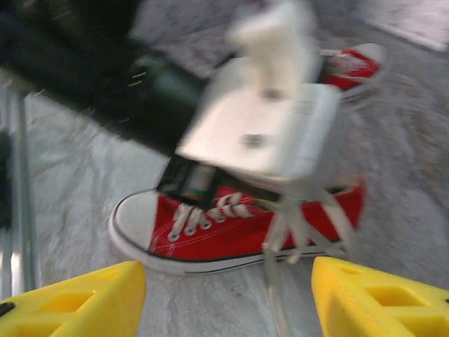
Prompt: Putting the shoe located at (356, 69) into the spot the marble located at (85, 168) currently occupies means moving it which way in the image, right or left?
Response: left

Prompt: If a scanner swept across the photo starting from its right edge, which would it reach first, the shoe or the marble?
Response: the shoe

